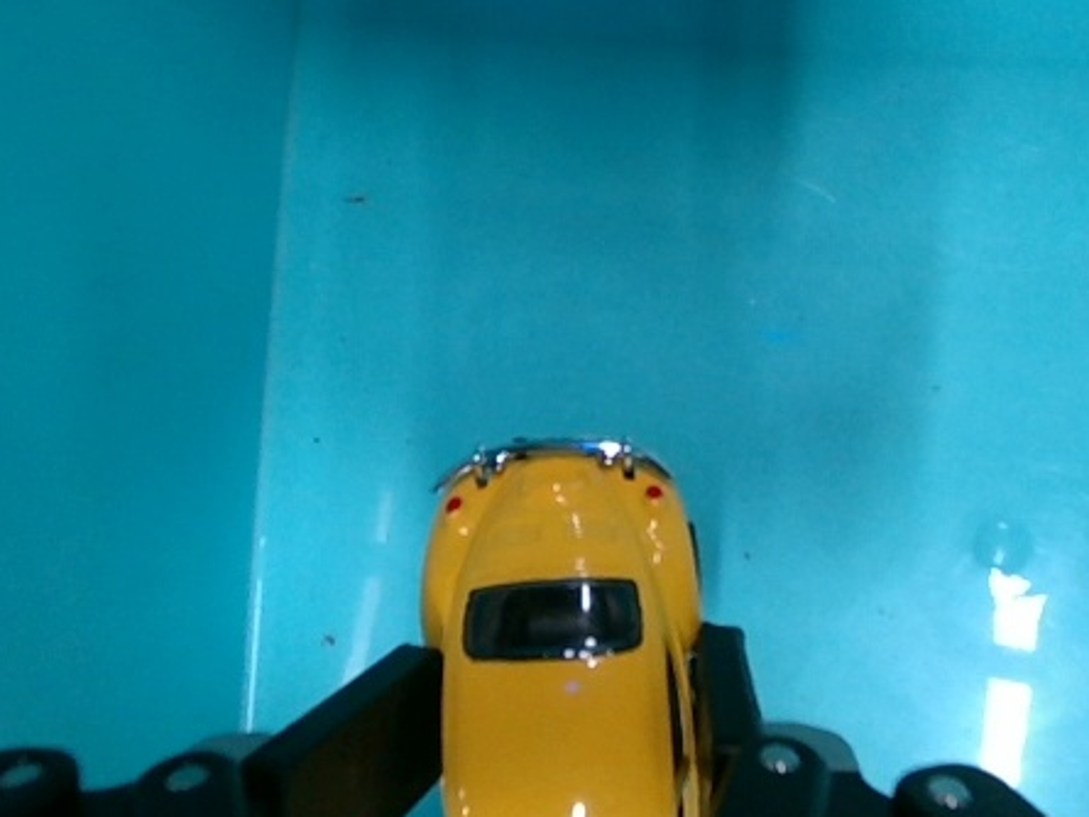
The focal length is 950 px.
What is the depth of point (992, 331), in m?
0.175
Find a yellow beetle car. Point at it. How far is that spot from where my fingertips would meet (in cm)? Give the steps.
Where the fingertips would meet: at (567, 681), depth ≈ 16.4 cm
Yellow beetle car: at (556, 664), depth ≈ 13.4 cm
Forward = object depth - fingertip depth = 13.4 - 16.4 = -3.0 cm
Right of the fingertips ≈ 0.0 cm
Down from the fingertips ≈ -1.3 cm
Distance = √(forward² + right² + down²) = √((-3.0)² + 0.0² + (-1.3)²) = 3.3 cm
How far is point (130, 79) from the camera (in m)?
0.154
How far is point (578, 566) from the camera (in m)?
0.142
